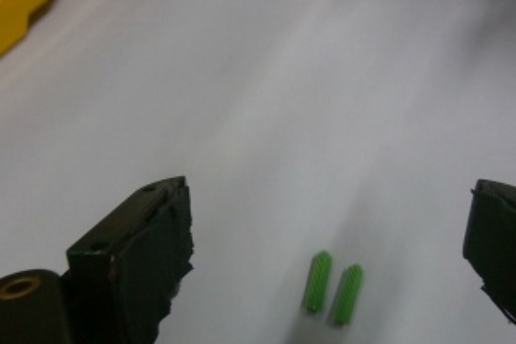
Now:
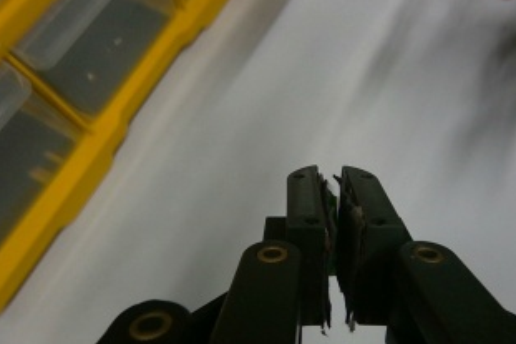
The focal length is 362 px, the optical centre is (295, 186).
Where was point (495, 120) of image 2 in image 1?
[507, 23]
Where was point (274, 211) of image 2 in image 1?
[235, 97]
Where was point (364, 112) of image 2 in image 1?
[352, 4]
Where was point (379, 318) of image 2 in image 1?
on the gripper
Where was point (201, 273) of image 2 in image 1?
[126, 163]
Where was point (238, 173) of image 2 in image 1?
[191, 55]
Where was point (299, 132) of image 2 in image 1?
[272, 18]
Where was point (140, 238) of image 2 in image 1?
[47, 118]
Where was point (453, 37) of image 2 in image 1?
out of view
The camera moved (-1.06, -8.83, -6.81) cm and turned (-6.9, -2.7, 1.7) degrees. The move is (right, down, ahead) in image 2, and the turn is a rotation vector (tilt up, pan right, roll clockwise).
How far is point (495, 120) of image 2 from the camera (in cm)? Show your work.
Match in image 1: (507, 23)
Lens distortion: small
With the camera's turn undone = (507, 23) rotated by (6.9, 2.7, -1.7) degrees = (540, -46)
Shift in y = -46 − 120 = -166 px
Pixels from centre = -46 − 186 = -232 px
Depth = (focal length × move down − pixels from centre × move ahead) / shift = (362 × (-8.83) − (-232) × (-6.81)) / (-166) = (-3196.46 − 1579.92) / (-166) = -4776.38 / (-166) = 28.8 cm
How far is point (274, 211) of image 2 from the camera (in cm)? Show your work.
Match in image 1: (235, 97)
Lens distortion: small
With the camera's turn undone = (235, 97) rotated by (6.9, 2.7, -1.7) degrees = (247, 52)
Shift in y = 52 − 211 = -159 px
Pixels from centre = 52 − 186 = -134 px
Depth = (focal length × move down − pixels from centre × move ahead) / shift = (362 × (-8.83) − (-134) × (-6.81)) / (-159) = (-3196.46 − 912.54) / (-159) = -4109 / (-159) = 25.8 cm
